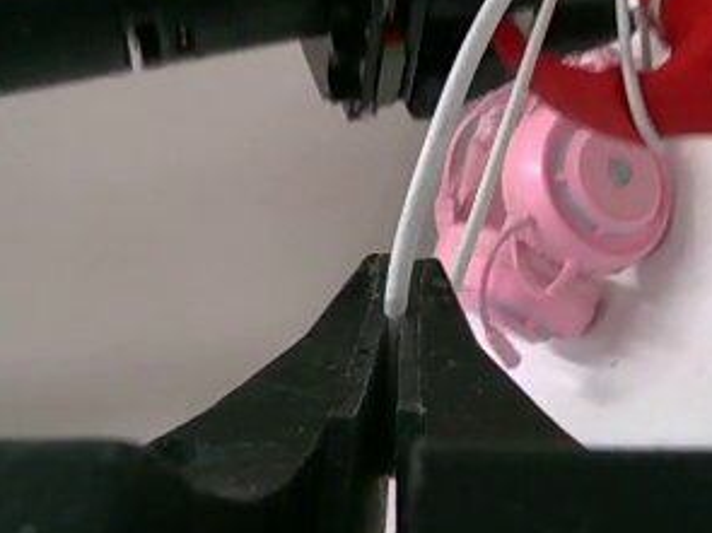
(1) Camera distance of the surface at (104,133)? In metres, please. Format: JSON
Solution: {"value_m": 0.760}
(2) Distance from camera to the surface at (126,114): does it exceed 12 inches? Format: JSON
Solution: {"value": true}
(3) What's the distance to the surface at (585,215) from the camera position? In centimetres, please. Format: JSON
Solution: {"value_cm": 51.1}
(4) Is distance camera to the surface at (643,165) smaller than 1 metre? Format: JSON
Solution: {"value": true}
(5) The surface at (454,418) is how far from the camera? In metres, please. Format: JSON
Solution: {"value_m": 0.085}
